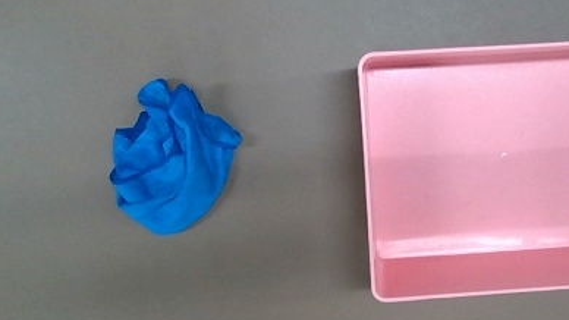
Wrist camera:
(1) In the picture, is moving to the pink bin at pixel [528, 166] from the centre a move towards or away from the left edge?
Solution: away from
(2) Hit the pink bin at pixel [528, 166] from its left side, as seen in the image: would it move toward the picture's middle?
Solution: no
